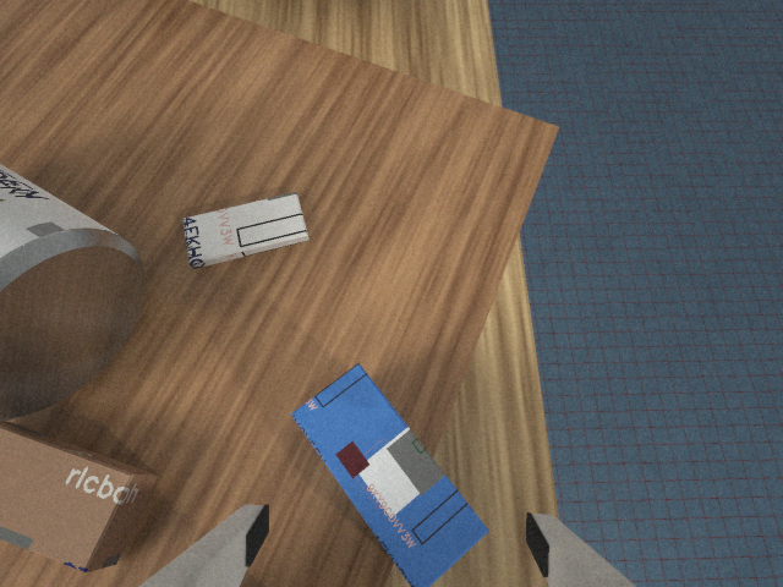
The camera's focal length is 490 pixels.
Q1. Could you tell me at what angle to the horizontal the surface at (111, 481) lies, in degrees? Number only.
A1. 0

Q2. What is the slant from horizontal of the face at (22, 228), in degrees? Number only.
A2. 33

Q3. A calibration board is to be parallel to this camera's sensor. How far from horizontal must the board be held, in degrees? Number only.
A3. 22

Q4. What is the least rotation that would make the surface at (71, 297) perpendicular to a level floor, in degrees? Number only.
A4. 0

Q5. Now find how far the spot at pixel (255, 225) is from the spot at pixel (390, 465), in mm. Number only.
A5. 122

